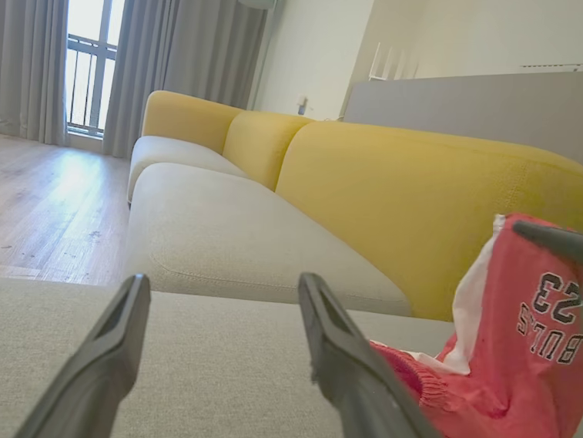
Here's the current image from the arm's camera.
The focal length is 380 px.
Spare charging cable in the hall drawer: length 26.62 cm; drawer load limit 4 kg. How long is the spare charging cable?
26.62 cm
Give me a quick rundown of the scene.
It's a bright room with a long sofa that has grey seats and a yellow back, with a red and white garment at the right. Grey curtains hang by a window at the far left over a light wood-look floor. Two dark gripper fingers reach in from the bottom.
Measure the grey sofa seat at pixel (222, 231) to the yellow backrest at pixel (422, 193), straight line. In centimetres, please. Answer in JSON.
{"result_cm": 46}
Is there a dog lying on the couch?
No, there's no dog on the couch.
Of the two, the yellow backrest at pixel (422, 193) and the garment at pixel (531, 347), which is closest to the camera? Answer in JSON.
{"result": "garment"}
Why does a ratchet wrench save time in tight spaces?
It lets you swing the handle back without lifting the wrench off the fastener.
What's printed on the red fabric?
It has the number 23 and the word BULLS in dark lettering with a light outline.
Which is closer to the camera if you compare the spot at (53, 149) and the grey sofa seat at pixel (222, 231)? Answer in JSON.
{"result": "grey sofa seat at pixel (222, 231)"}
